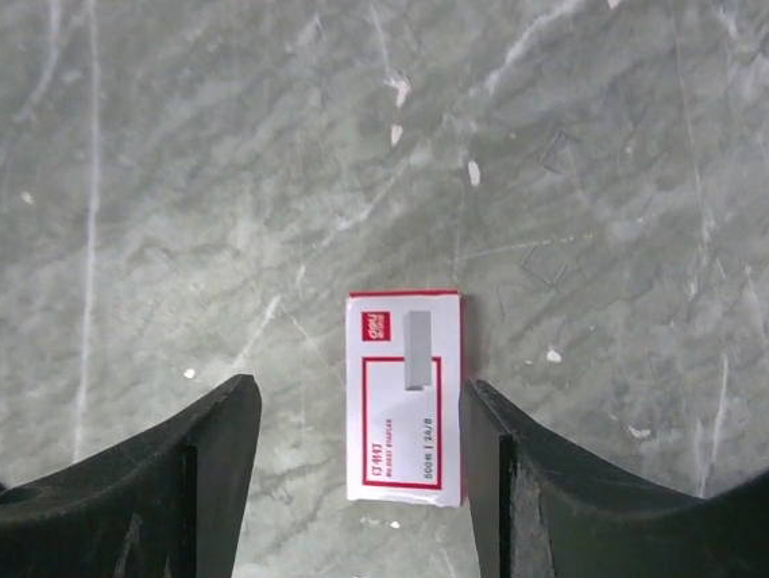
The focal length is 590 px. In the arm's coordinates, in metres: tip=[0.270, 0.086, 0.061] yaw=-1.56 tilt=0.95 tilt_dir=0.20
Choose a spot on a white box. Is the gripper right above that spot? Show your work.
White box: at (405, 323)
Where the gripper would land: (400, 386)
Gap right in the picture ≈ 0.001 m
Gap up in the picture ≈ 0.021 m
Picture right, in the arm's axes = (cos(yaw), sin(yaw)) = (cos(-1.56), sin(-1.56)) = (0.011, -1.000)
Picture up, in the arm's axes = (-sin(yaw), cos(yaw)) = (1.000, 0.011)
Move = gap right * picture right + gap up * picture up = 0.001 * (0.011, -1.000) + 0.021 * (1.000, 0.011) = (0.021, -0.001) m
New position = tip + move = (0.270, 0.086) + (0.021, -0.001) = (0.291, 0.085) m
Distance to move = sqrt(0.021^2 + (-0.001)^2) = 0.021 m
Lined up (within 0.02 m)? 0.021 >= 0.02, so no
